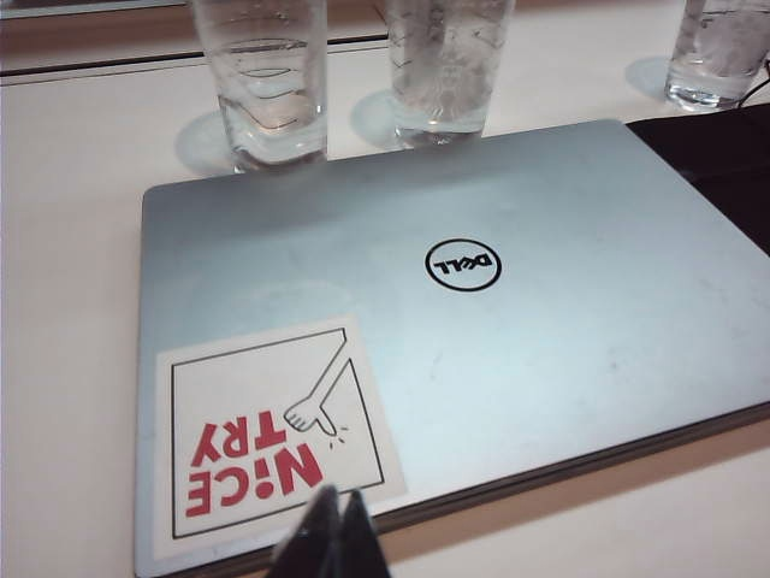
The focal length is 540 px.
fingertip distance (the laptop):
17.3 centimeters.
